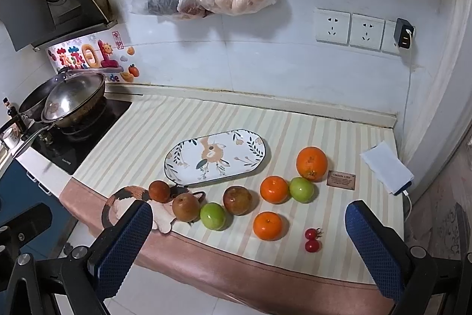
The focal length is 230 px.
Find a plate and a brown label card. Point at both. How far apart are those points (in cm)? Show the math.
Plate: pixel (230, 153), depth ≈ 63.9 cm
Brown label card: pixel (337, 179), depth ≈ 55.5 cm
Offset across the image ≈ 28.0 cm
Depth offset = 63.9 − 55.5 = 8.4 cm
Distance = √(offset across the image² + depth offset²) = √(28.0² + 8.4²) = 29.2 cm
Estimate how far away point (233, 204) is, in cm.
48.8
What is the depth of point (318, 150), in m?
0.54
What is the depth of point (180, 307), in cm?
94.4
